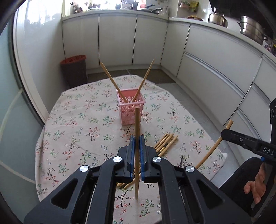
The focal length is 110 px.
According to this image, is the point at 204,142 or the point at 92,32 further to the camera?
the point at 92,32

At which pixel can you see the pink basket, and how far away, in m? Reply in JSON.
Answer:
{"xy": [131, 112], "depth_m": 0.323}

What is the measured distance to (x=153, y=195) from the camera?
0.208 m

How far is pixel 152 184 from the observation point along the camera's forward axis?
23.2cm

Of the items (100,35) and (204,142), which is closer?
(204,142)

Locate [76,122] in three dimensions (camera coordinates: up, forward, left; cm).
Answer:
(-3.7, 34.4, 22.6)

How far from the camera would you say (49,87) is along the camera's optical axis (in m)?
0.560

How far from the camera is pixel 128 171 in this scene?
0.070 meters

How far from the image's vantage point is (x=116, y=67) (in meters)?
1.196

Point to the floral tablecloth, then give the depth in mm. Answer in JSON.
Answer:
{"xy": [77, 124], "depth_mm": 341}

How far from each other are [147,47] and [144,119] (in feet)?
3.575

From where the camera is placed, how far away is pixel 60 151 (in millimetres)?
255

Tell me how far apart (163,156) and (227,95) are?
0.684 m

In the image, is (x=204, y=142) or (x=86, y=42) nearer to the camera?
(x=204, y=142)

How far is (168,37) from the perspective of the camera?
1.020m

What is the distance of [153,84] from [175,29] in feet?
2.930

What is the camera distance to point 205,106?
0.829m

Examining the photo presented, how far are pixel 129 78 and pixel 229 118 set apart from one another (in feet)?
2.497

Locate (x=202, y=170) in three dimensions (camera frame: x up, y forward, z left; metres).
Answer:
(-0.184, 0.258, -0.206)

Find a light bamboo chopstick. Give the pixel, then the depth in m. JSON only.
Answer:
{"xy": [137, 124], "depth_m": 0.132}
